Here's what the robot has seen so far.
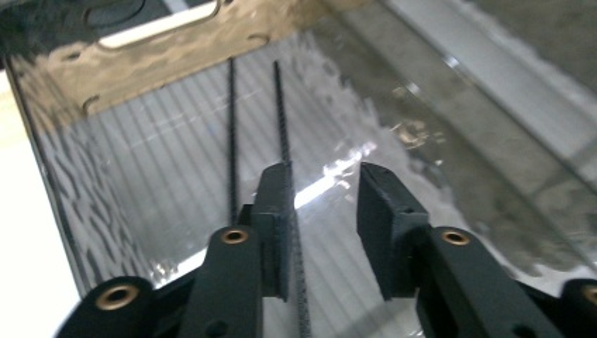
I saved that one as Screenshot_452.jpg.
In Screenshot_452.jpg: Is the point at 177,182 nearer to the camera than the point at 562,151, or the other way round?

the point at 177,182

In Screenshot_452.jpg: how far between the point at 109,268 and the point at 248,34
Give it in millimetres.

192 mm

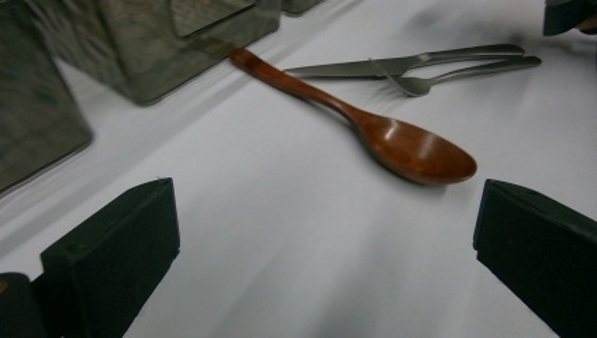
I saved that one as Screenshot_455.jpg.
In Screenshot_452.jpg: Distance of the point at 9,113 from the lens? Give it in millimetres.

209 mm

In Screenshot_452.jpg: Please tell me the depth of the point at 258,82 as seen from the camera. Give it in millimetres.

233 mm

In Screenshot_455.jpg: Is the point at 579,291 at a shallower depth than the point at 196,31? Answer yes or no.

yes

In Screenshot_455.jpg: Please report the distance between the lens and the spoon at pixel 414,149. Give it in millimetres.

175 mm

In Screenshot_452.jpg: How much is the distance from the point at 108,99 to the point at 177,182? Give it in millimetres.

85 mm

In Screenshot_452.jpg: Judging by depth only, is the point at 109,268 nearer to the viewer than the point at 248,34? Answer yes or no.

yes

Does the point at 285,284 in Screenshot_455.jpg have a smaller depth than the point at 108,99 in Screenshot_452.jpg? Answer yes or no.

yes

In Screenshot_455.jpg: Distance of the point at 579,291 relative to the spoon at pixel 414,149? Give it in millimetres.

121 mm

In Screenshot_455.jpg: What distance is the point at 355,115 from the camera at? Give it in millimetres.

189 mm

